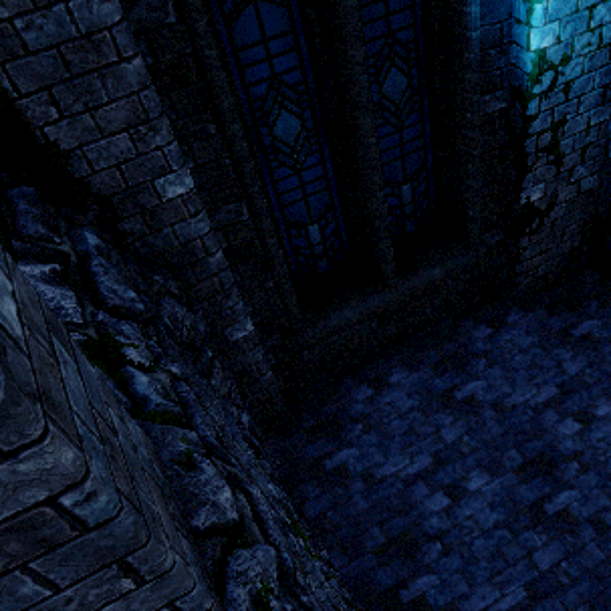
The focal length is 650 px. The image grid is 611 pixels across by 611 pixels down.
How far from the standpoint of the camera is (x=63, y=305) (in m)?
3.50

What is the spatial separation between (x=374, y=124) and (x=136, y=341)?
8.86 feet

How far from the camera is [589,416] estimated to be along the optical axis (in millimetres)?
5914

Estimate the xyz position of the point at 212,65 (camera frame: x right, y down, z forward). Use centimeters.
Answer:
(-55, -150, 445)

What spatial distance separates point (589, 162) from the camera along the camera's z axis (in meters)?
6.19

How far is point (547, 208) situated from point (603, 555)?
3.37 meters

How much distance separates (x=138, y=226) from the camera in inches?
186

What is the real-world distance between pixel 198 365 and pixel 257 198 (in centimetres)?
135

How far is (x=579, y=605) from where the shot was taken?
4.74 m

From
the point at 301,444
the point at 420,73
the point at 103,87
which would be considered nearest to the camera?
the point at 103,87

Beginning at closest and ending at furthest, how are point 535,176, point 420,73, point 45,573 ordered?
point 45,573 → point 420,73 → point 535,176

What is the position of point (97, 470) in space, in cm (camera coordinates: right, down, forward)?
(-51, 43, 168)

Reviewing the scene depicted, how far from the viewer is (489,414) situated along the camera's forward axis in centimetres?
618

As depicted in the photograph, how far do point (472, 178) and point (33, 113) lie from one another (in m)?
3.62

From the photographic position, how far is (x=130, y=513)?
1.77 meters

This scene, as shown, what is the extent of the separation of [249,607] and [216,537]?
1.03ft

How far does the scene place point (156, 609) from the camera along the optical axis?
2077 millimetres

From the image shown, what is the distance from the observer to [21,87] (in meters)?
3.95

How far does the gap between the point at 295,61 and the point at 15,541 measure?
4.33 m

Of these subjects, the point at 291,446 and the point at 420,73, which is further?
the point at 291,446

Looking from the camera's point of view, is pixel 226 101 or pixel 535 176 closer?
pixel 226 101

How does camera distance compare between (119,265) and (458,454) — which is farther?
(458,454)

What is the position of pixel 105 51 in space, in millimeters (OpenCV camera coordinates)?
(-1083, -1395, 4005)
